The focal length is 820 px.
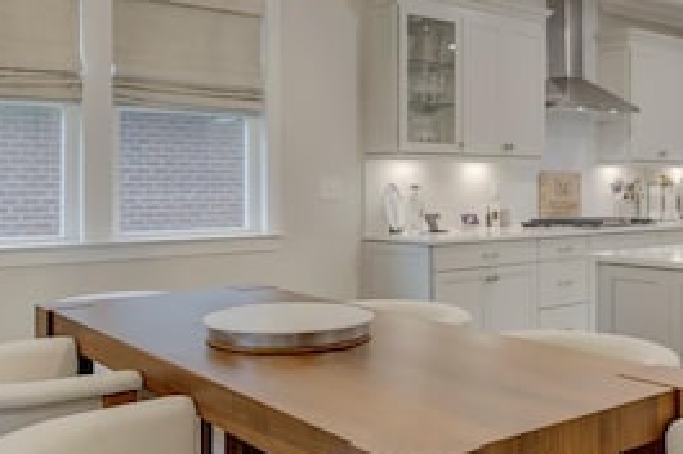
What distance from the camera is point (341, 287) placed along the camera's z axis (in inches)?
186

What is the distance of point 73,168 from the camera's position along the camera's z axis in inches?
153

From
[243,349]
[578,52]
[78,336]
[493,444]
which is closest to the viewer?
[493,444]

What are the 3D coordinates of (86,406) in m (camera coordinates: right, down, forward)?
(-0.59, 0.41, 2.02)

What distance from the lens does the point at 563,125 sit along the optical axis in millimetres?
6017

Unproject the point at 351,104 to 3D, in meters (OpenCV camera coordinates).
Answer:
(0.07, -0.72, 4.73)

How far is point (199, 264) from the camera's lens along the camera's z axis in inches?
165

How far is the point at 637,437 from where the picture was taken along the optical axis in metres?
1.52

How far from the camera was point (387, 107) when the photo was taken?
4636 mm

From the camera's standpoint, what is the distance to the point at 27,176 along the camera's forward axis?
3.83m

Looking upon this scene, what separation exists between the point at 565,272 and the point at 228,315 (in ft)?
11.0

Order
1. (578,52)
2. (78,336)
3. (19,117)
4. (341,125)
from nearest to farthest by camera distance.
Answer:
(78,336)
(19,117)
(341,125)
(578,52)

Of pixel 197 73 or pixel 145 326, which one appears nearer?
pixel 145 326

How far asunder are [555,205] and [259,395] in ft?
15.4

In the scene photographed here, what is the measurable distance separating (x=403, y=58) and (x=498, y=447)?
11.7ft

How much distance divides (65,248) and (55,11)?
3.54 feet

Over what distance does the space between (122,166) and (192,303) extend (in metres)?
1.56

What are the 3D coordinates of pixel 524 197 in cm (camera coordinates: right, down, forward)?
(130, -22, 570)

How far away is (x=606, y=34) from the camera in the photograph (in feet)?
19.9

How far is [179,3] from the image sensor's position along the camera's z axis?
4071 millimetres

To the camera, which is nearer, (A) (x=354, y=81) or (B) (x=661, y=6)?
(A) (x=354, y=81)

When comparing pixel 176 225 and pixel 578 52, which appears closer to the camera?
pixel 176 225

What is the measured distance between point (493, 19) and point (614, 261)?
2.14 m
